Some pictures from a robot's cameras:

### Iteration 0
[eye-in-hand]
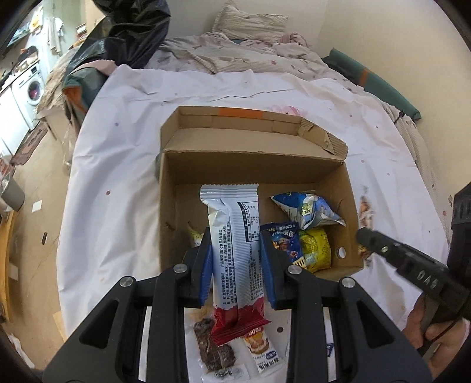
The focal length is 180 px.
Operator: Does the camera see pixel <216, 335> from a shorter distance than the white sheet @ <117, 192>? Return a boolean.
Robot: True
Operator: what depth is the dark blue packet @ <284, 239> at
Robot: 259 mm
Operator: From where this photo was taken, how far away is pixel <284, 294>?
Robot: 66 mm
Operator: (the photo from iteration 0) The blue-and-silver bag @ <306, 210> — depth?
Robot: 252 mm

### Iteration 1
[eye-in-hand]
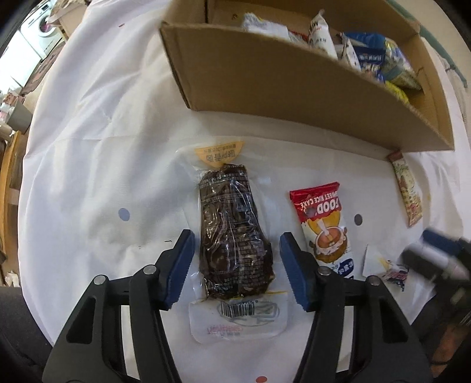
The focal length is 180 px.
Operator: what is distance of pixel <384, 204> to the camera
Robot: 131 mm
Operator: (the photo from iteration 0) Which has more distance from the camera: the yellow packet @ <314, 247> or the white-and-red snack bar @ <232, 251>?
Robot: The yellow packet
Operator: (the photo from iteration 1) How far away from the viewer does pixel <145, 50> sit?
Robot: 140 mm
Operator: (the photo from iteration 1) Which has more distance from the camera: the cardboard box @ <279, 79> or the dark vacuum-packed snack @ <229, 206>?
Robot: The dark vacuum-packed snack
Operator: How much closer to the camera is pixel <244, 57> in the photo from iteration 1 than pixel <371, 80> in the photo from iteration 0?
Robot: 723 mm
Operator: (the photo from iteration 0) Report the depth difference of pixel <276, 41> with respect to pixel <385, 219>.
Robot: 736 mm
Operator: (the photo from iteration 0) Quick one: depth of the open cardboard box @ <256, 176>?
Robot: 298 mm
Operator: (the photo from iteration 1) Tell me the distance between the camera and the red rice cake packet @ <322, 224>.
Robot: 110 mm
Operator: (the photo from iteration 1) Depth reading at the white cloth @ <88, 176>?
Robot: 110 mm
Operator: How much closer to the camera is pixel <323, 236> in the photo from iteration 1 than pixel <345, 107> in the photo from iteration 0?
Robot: 477 mm
